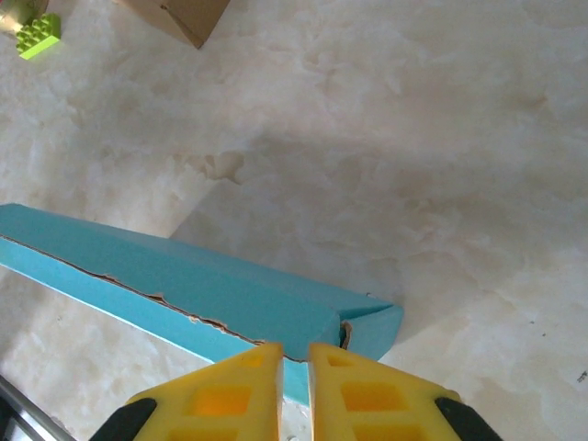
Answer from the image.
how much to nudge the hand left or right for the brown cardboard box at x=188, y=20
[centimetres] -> 8.8 centimetres to the left
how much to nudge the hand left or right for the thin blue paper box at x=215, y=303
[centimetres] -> 2.7 centimetres to the left
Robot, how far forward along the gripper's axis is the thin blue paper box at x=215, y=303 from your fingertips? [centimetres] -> roughly 2.9 centimetres
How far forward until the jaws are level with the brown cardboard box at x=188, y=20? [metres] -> roughly 0.278 metres
